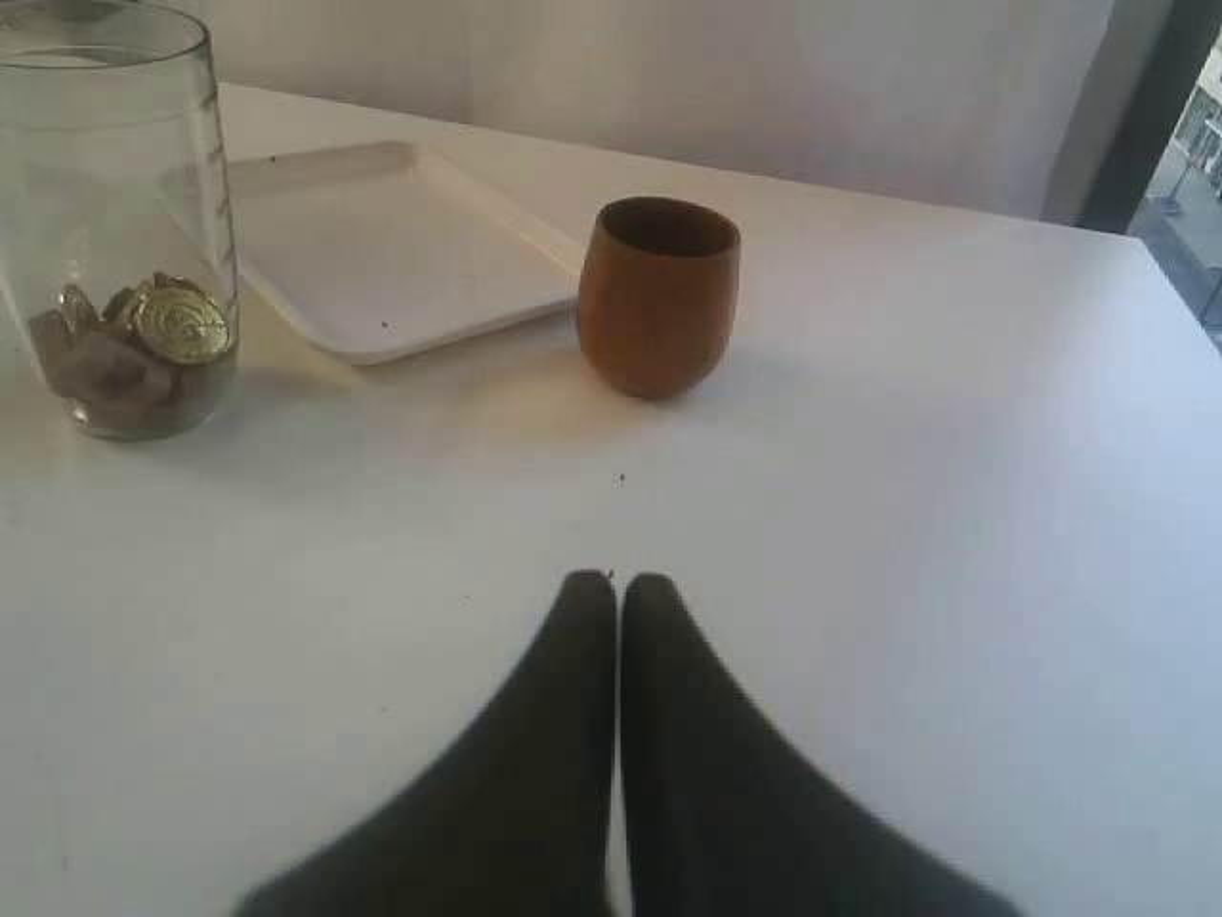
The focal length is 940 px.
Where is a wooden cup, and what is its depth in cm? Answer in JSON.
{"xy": [659, 295], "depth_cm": 40.1}
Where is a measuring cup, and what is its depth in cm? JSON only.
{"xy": [113, 211], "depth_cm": 32.1}
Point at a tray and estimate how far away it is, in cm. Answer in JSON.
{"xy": [373, 237], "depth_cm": 54.8}
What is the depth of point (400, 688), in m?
0.30
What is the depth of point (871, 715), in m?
0.31
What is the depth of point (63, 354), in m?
0.35
